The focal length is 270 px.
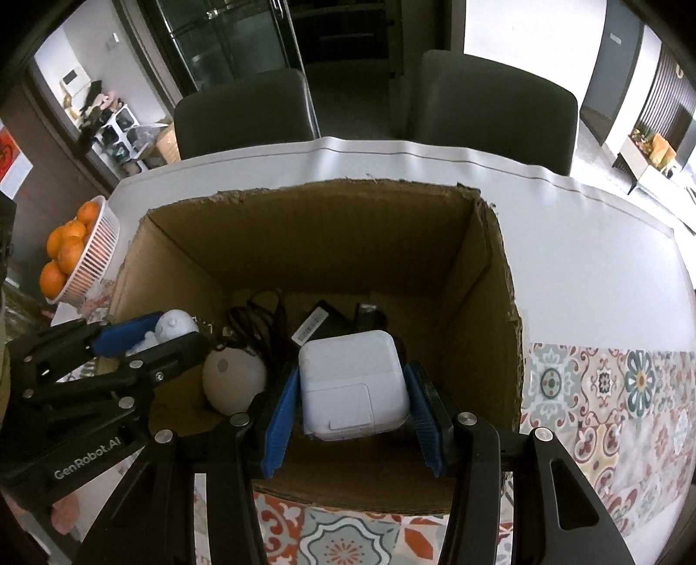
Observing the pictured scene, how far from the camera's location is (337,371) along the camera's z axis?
108 mm

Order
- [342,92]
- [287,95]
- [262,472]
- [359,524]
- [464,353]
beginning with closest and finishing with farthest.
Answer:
[262,472]
[464,353]
[359,524]
[287,95]
[342,92]

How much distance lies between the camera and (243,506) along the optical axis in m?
0.045

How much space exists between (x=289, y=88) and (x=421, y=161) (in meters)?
0.266

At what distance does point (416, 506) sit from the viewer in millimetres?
73

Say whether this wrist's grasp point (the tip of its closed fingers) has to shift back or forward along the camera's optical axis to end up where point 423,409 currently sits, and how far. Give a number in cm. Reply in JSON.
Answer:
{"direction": "back", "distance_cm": 4.1}

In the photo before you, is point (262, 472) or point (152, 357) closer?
point (262, 472)

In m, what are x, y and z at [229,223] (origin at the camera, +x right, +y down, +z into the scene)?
(-0.083, -0.051, 0.162)

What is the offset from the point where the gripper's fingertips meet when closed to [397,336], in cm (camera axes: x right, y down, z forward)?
(4.0, -0.3, 10.8)

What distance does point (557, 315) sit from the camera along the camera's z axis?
0.771 feet

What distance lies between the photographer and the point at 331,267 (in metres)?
0.210

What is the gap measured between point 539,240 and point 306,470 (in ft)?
1.124

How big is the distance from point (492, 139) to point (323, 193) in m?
0.509

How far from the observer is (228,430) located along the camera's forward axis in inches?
2.78

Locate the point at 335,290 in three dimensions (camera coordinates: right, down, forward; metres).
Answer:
(-0.016, -0.008, 0.255)

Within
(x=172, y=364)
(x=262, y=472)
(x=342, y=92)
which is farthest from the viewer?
(x=342, y=92)

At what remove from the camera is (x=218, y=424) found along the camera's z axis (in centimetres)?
7.2

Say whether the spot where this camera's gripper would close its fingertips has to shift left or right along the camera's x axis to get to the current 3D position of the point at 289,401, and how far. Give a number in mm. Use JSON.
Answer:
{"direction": "left", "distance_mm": 25}

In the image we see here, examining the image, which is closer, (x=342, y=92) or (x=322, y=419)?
(x=322, y=419)

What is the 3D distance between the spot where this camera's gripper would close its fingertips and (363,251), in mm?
88

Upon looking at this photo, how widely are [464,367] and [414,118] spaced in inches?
21.19

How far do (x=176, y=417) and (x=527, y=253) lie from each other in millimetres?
390

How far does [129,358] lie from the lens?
88 millimetres

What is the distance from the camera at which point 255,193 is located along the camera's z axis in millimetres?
138

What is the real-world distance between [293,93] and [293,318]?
390 millimetres

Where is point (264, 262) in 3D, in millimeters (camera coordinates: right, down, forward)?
(-72, -30, 212)

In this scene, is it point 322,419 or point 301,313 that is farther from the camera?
point 301,313
